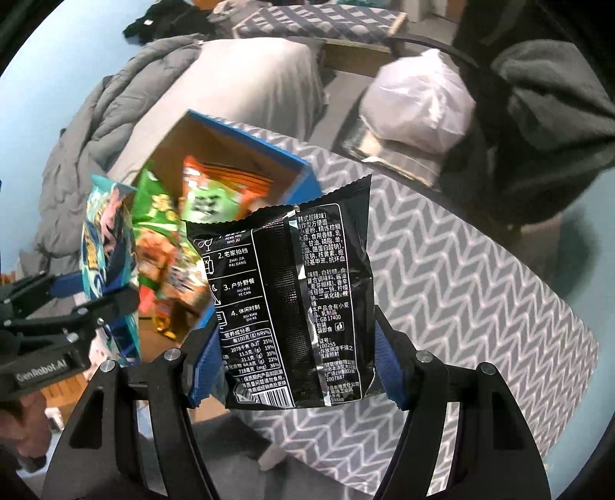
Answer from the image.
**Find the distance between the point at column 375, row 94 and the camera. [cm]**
43 centimetres

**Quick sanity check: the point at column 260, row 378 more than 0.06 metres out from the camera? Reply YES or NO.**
YES

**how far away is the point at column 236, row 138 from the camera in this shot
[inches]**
10 inches

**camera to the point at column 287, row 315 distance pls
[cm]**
10 centimetres

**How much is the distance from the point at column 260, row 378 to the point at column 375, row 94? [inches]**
22 inches

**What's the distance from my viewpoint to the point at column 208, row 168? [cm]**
20 centimetres

